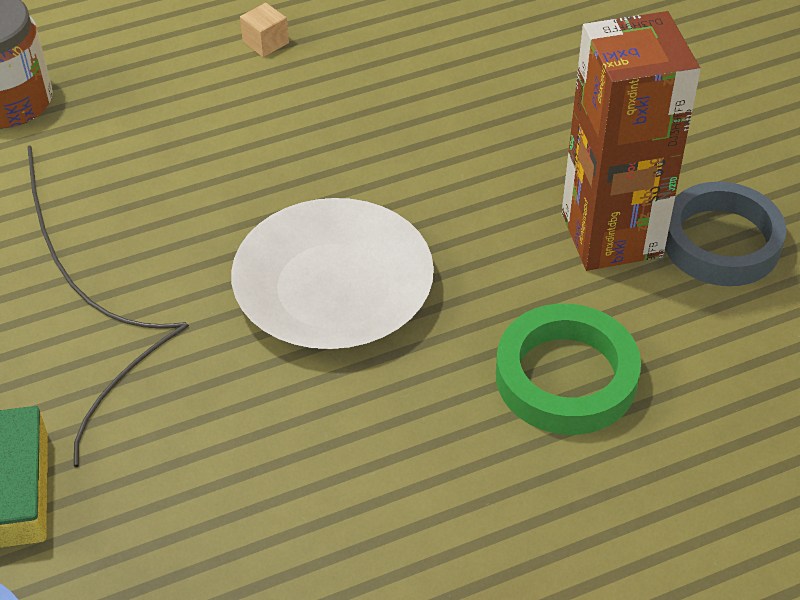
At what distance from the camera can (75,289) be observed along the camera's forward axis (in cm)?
115.1

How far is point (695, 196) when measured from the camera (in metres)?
1.186

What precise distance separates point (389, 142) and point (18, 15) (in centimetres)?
34.8

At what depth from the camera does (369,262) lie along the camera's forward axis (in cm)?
116.7

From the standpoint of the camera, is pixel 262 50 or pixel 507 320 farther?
pixel 262 50

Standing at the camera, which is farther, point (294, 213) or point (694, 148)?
point (694, 148)

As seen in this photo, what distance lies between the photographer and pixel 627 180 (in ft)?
3.577

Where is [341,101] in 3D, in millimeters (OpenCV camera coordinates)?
(-55, -186, 1305)

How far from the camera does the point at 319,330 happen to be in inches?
43.94

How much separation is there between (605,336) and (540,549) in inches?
7.41

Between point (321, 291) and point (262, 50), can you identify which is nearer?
point (321, 291)

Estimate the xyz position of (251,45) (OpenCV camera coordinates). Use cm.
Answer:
(-14.4, -24.7, 135.2)

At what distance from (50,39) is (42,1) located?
6.3 cm

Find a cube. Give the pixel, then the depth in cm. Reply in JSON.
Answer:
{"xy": [264, 29], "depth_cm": 132.6}

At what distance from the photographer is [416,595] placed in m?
0.968

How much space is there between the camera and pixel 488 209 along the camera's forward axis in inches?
47.70

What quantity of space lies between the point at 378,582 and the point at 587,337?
0.882 feet

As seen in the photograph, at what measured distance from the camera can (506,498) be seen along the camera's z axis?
1019 millimetres
